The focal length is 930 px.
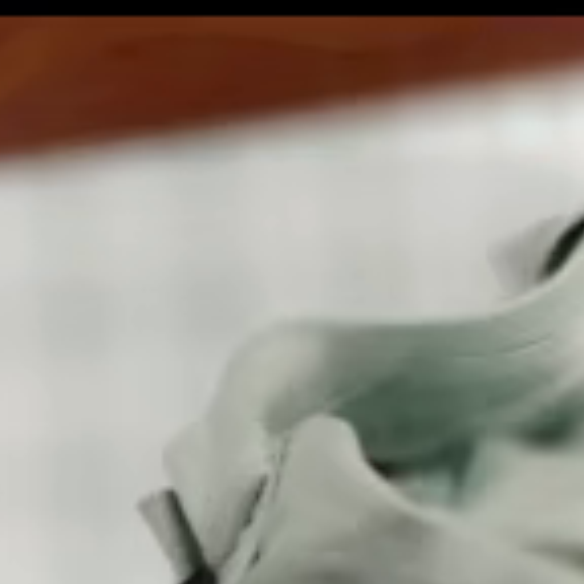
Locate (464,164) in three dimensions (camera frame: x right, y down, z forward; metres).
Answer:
(0.084, -0.061, 0.472)

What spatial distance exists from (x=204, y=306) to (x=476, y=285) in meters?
0.136

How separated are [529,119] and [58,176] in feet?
0.799

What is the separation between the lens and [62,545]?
18.62 inches

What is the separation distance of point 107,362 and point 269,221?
0.370ft

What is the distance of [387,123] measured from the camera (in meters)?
0.483

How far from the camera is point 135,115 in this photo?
50.4 centimetres

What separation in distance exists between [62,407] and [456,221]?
0.734ft

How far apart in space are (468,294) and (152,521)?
19.6cm

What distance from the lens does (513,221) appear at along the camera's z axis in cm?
46.4

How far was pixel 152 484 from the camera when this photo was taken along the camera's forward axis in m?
0.473

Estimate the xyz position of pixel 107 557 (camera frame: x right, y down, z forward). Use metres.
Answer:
(-0.096, 0.138, 0.468)

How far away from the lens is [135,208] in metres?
0.497

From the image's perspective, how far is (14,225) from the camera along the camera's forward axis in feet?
1.661

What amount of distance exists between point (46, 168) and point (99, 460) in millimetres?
162

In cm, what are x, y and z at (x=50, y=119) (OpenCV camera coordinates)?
(-12.9, -9.2, 50.6)

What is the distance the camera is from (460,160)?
1.549 ft

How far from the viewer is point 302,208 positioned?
1.580 ft
